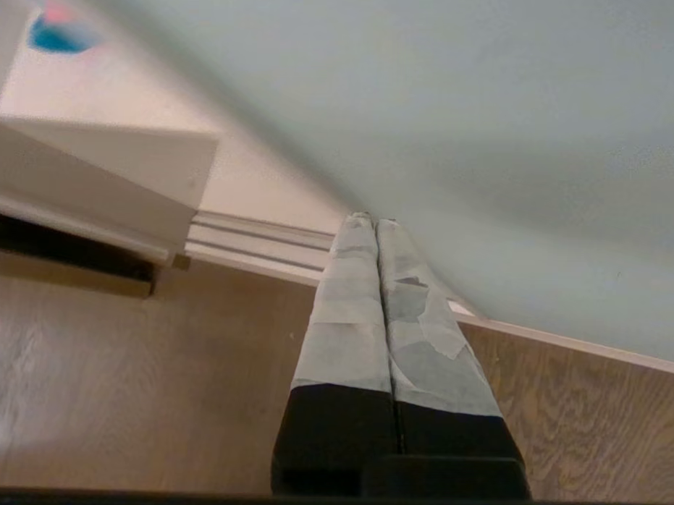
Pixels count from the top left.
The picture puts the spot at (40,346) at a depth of one thousand two hundred ninety-eight millimetres.
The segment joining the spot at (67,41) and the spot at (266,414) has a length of seven hundred sixty-eight millimetres.
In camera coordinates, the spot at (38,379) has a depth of one thousand two hundred seventy-four millimetres.
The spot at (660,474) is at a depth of seven hundred twenty-seven millimetres.
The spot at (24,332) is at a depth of one thousand three hundred thirty-five millimetres.
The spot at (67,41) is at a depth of five hundred sixty-nine millimetres.
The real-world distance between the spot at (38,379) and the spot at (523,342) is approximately one thousand two hundred sixty-seven millimetres.
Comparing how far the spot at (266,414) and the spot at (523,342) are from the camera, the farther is the spot at (266,414).
